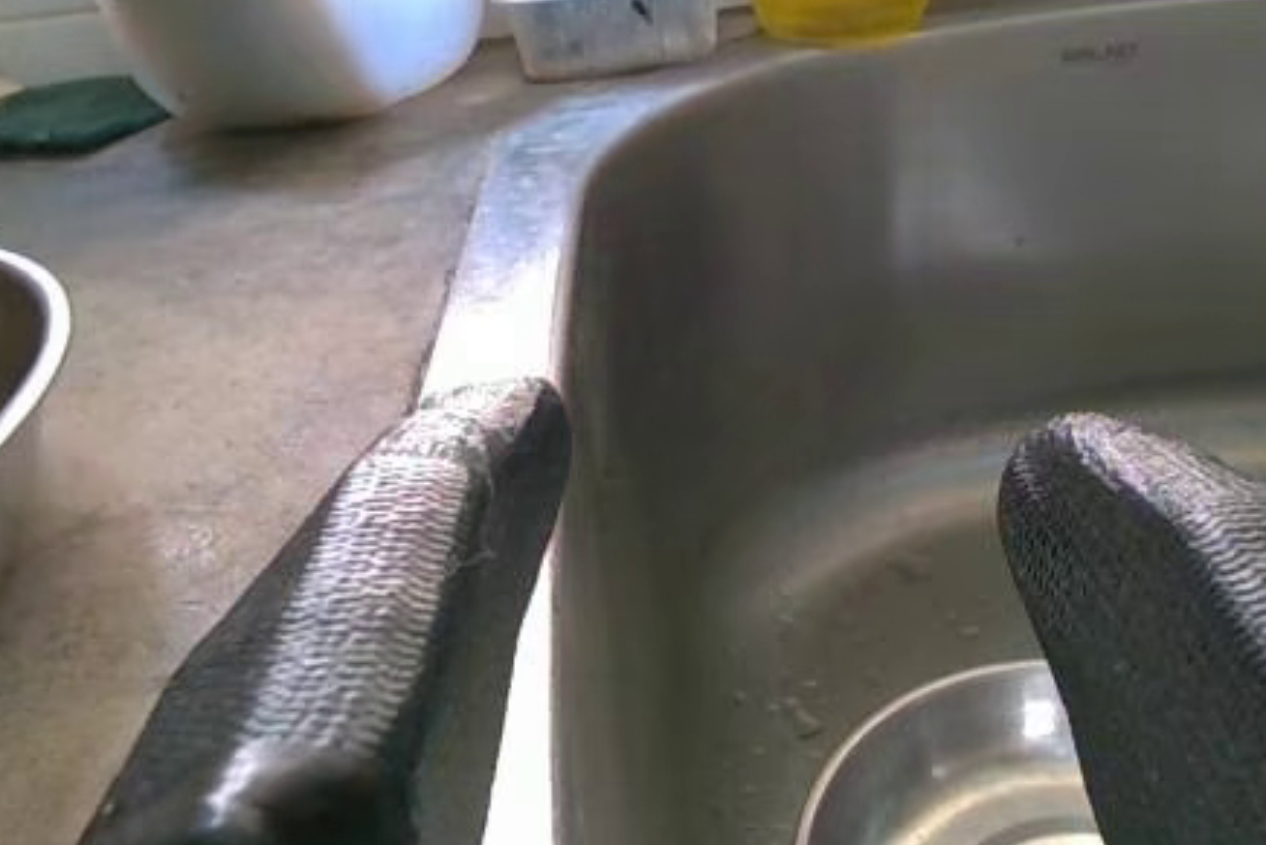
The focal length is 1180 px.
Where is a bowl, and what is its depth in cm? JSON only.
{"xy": [323, 42], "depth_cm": 38.5}
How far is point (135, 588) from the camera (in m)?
0.173
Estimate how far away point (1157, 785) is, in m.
0.077
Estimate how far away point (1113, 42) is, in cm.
46.7
